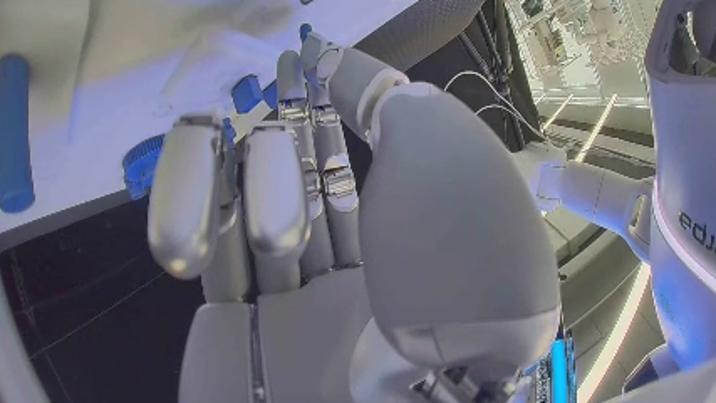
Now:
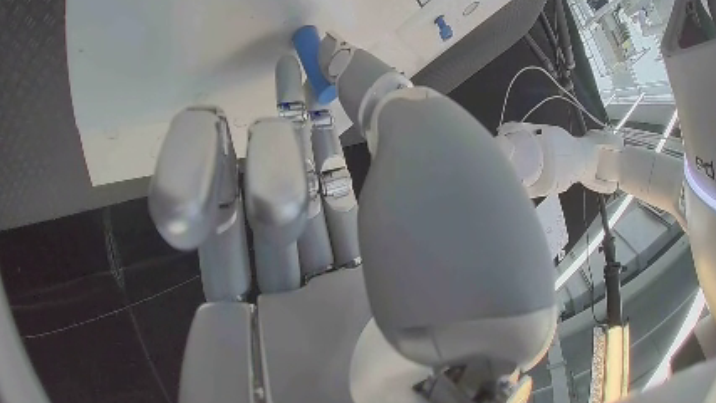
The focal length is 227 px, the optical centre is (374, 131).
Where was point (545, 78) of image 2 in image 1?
[482, 83]
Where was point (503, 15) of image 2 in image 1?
[434, 7]
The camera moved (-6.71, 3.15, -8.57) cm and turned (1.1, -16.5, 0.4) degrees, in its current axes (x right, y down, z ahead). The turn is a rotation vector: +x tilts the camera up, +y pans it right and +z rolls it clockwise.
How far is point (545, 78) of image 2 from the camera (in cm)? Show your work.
Match in image 1: (482, 83)
Lens distortion: too large to triangulate
Depth by eye: about 65.9 cm
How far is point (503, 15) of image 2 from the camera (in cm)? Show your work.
Match in image 1: (434, 7)
Lens distortion: too large to triangulate
Depth by eye: about 34.0 cm
